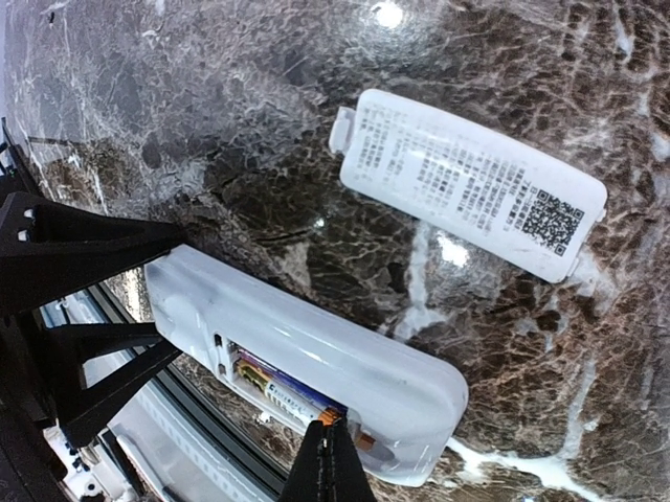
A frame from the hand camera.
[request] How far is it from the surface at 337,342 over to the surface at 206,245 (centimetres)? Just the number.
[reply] 7
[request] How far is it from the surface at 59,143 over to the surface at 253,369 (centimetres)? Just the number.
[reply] 24
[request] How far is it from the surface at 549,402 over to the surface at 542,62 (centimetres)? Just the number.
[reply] 8
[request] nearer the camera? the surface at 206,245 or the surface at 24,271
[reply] surface at 24,271
